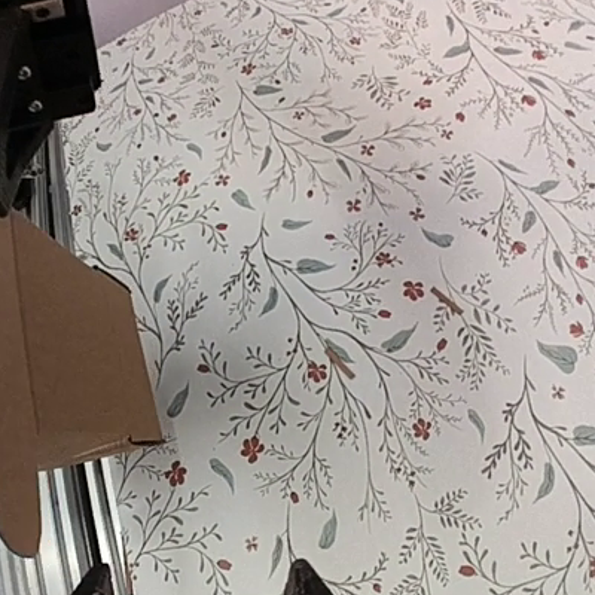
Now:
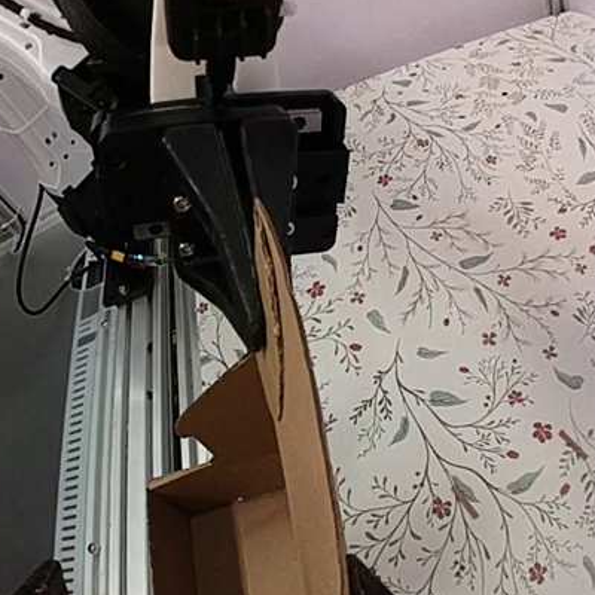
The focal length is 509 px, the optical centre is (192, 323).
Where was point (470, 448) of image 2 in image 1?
[341, 311]
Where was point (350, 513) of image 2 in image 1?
[227, 386]
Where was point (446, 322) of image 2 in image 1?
[310, 193]
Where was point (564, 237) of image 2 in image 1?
[429, 106]
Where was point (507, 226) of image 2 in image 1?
[371, 100]
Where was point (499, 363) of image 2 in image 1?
[364, 228]
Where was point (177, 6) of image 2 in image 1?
moved
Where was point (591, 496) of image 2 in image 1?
[470, 349]
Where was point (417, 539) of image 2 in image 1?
[295, 404]
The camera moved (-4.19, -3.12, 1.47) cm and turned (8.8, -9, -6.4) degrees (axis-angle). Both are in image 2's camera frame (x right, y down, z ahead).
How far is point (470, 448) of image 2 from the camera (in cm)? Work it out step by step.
Match in image 1: (341, 311)
Lens distortion: too large to triangulate
Depth by eye ≈ 33.4 cm
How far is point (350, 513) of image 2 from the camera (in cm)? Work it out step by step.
Match in image 1: (227, 386)
Lens distortion: too large to triangulate
Depth by eye ≈ 35.5 cm
